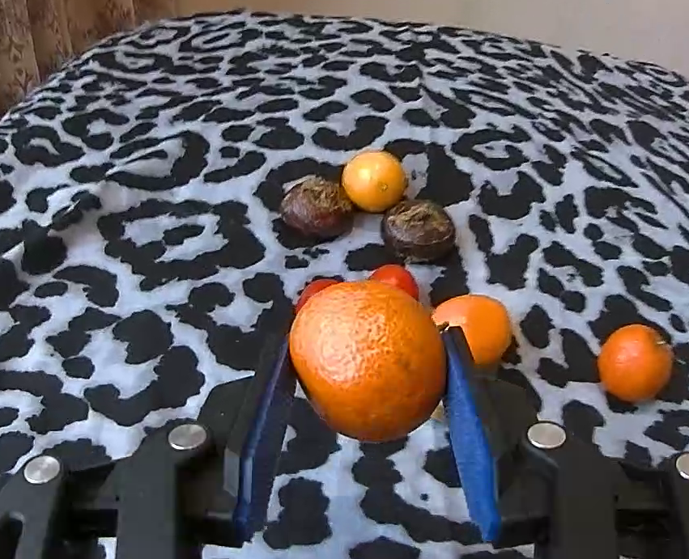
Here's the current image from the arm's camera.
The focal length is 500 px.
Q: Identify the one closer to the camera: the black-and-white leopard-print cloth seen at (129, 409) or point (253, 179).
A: the black-and-white leopard-print cloth seen at (129, 409)
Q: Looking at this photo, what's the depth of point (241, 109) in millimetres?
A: 369 mm
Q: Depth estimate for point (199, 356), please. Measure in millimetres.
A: 232 mm
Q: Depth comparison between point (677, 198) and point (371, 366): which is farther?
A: point (677, 198)
